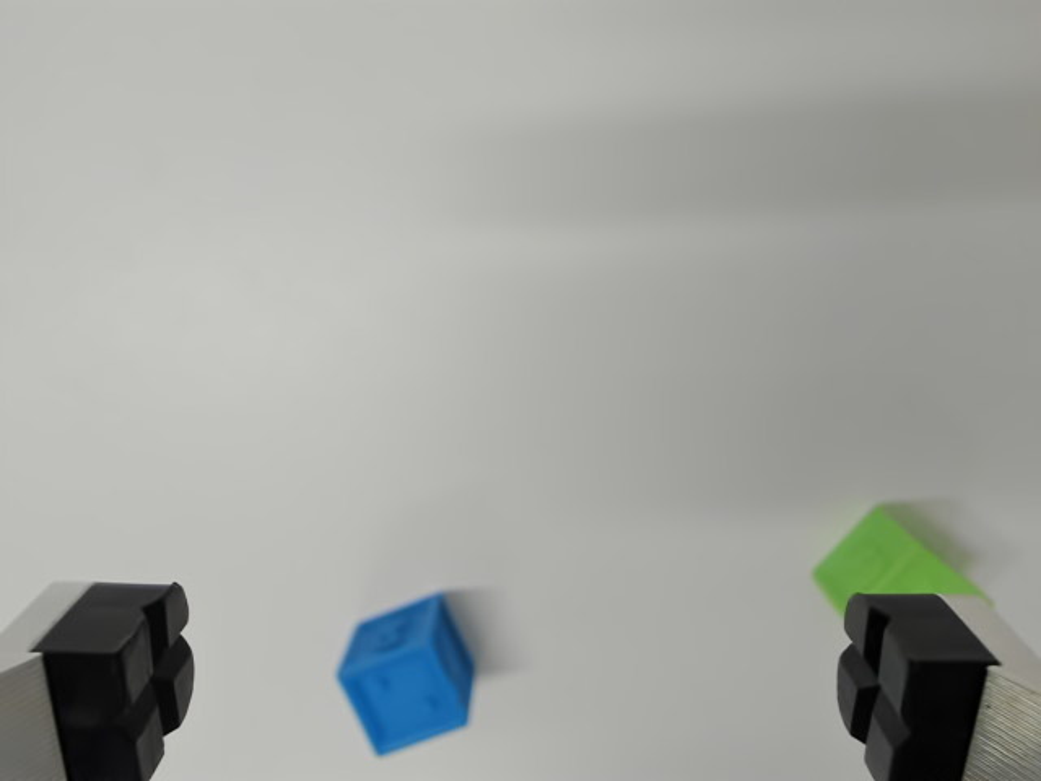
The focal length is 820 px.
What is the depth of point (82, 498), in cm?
46.2
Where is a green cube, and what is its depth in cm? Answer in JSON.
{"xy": [885, 562], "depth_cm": 41.0}
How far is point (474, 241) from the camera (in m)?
0.426
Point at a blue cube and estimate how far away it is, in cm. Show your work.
Location: (407, 672)
Edges: (384, 614), (431, 737)
Size in pixels = √((431 - 384)² + (737 - 614)²) = 132 px
Real size ≈ 7.1 cm
Distance = focal length × real size / size in pixels = 820 × 7.1 / 132 = 44.1 cm
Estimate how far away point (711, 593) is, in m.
0.470
